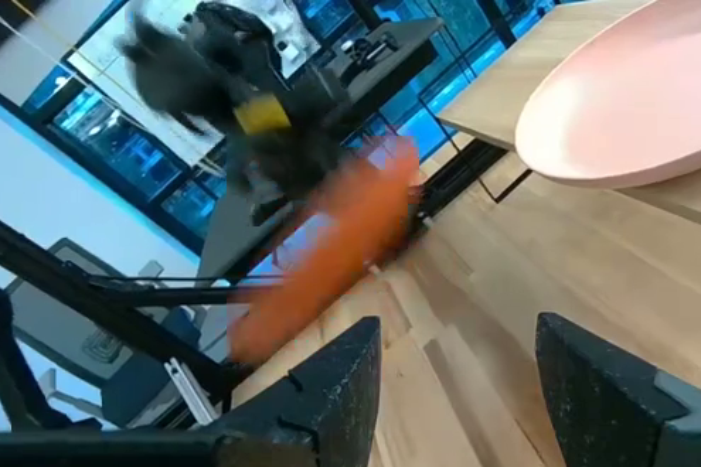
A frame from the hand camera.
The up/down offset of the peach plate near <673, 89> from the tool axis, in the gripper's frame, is 0.053 meters up.
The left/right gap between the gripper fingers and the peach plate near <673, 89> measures 0.153 meters to the right.
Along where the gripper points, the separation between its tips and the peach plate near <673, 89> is 0.216 meters.
